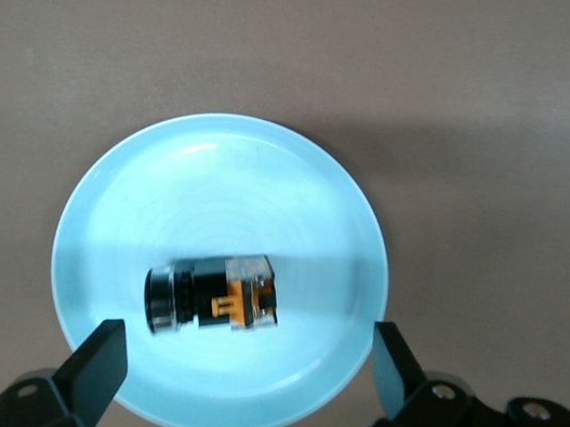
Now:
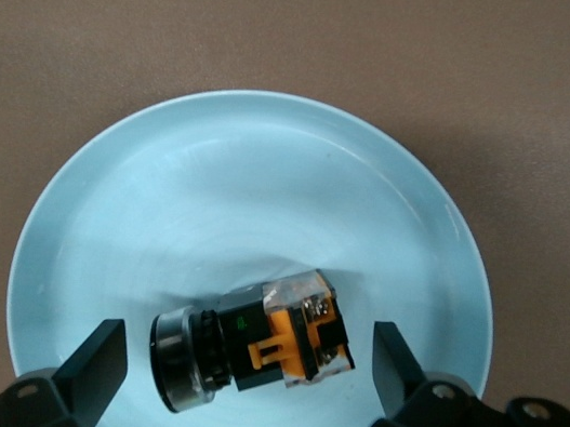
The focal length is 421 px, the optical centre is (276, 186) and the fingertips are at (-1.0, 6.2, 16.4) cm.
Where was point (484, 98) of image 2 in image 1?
[356, 92]
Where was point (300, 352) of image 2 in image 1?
[244, 309]
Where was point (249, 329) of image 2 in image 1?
[213, 289]
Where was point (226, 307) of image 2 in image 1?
[199, 273]
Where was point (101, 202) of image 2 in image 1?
[104, 210]
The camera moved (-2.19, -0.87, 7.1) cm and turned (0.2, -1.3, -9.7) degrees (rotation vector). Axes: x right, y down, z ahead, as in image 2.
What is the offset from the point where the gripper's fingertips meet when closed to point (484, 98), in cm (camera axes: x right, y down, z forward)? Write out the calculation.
In image 1: (356, 92)
Lens distortion: small
Without the rotation = (356, 92) rotated by (-0.2, 1.3, 9.7) degrees = (381, 109)
Shift in x = 381 - 484 = -103 px
Pixels from centre = 381 - 276 = 105 px
Depth = (focal length * move right - pixels from centre * move ahead) / shift = (421 * (-2.19) - 105 * 7.1) / (-103) = (-921.99 - 745.5) / (-103) = -1667.49 / (-103) = 16.2 cm
Right of the camera = (x - centre x) * depth / focal length = (484 - 276) * 16.2 / 421 = 8.0 cm
Down from the camera = (y - centre y) * depth / focal length = (98 - 186) * 16.2 / 421 = -3.4 cm
From the fingertips = (right, down, depth) - fingertips = (8.0, -3.4, 16.2) - (-1.0, 6.2, 16.4) = (9.0, -9.6, -0.2) cm
Between the fingers? no
